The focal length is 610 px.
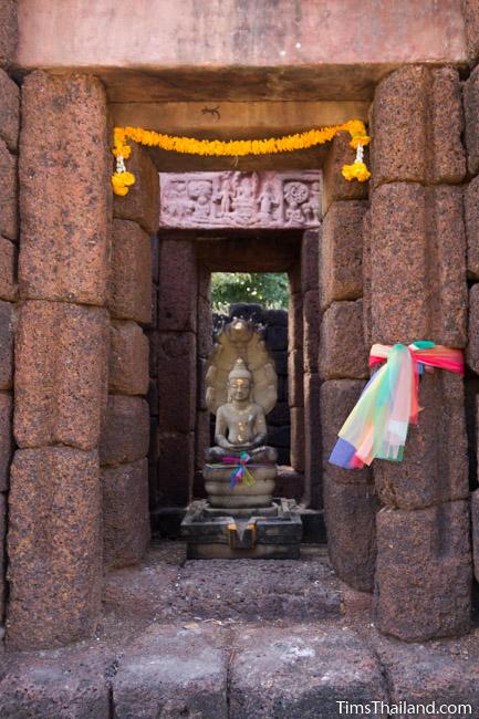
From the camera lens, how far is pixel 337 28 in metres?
3.44

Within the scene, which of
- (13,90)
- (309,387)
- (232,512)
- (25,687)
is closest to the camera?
(25,687)

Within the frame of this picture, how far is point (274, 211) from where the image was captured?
6172 mm

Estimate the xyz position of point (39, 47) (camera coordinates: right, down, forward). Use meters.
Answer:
(-1.12, -1.75, 3.45)

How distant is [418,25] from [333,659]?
3399 mm

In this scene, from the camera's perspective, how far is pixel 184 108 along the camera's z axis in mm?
3895

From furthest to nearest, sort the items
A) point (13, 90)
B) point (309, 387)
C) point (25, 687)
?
point (309, 387) > point (13, 90) > point (25, 687)

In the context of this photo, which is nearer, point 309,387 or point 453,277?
point 453,277

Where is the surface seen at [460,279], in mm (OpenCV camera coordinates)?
(1182, -429, 3285)

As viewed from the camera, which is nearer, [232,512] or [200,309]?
[232,512]

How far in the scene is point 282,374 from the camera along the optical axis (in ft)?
30.2

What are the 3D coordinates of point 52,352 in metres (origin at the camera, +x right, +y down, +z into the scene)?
(-1.01, -0.04, 3.34)

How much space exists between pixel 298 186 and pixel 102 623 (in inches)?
176

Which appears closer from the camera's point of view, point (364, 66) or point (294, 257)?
point (364, 66)

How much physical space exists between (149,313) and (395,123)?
6.87ft

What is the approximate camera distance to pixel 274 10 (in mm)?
3467

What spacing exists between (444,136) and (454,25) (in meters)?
0.65

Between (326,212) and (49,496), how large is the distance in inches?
99.8

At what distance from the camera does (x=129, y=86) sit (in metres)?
3.65

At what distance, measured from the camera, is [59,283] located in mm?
3352

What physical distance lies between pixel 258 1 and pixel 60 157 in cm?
142

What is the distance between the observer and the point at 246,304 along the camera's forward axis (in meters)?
9.51

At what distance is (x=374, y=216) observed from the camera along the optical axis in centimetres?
341
